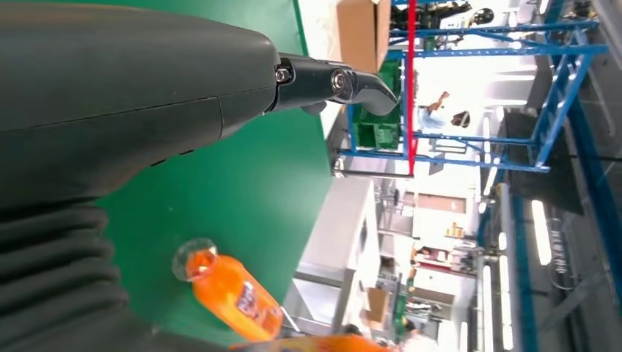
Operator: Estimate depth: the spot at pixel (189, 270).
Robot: Roughly 397 millimetres.
